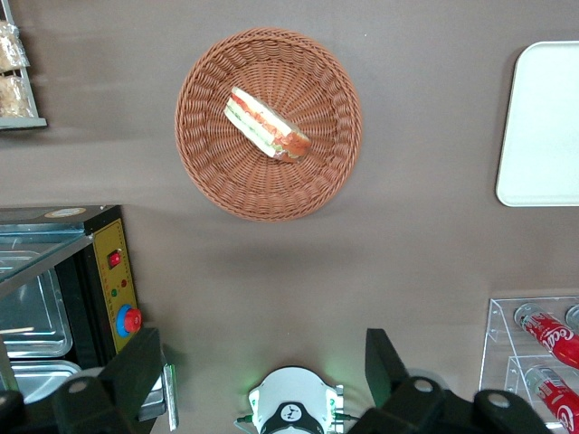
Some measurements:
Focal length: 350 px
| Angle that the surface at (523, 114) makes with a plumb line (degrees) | 90 deg |
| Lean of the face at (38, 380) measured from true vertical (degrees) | 85 deg |
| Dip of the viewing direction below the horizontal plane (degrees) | 74 deg |
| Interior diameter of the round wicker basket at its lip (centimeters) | 27.2 cm |
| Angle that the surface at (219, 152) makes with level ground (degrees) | 4 deg |
